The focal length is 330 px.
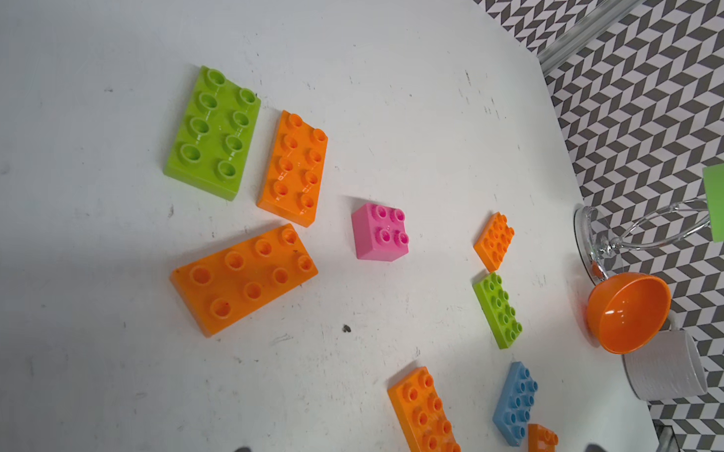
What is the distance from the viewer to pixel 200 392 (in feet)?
0.497

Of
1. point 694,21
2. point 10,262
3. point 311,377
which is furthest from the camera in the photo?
point 694,21

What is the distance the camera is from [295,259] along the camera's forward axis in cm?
18.7

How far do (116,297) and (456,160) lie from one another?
0.301 metres

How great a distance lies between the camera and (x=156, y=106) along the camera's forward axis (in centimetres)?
19.0

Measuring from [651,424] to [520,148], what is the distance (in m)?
0.458

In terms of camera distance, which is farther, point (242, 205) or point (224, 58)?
point (224, 58)

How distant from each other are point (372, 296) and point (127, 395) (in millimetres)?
135

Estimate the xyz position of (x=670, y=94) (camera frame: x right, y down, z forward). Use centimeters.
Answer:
(53.8, -21.7, 54.6)

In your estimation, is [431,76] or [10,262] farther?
[431,76]

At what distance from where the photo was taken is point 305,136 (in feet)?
0.744

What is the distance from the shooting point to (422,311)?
24.8cm

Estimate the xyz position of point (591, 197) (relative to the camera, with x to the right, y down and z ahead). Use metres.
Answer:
(0.465, -0.055, 0.632)

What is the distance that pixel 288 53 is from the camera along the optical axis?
0.848ft

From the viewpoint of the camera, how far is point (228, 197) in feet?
0.626

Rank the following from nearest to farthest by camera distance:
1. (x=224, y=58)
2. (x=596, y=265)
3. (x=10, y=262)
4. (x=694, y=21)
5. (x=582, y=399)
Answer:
(x=10, y=262) < (x=224, y=58) < (x=582, y=399) < (x=596, y=265) < (x=694, y=21)

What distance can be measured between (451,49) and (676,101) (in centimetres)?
44.3

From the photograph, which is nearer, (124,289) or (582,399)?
(124,289)

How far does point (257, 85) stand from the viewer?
0.232 metres

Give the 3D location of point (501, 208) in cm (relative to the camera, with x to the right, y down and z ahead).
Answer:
(16.6, -1.8, 37.8)

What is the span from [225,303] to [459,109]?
334 mm

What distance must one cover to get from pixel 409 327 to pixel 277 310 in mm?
99

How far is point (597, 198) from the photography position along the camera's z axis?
0.623m
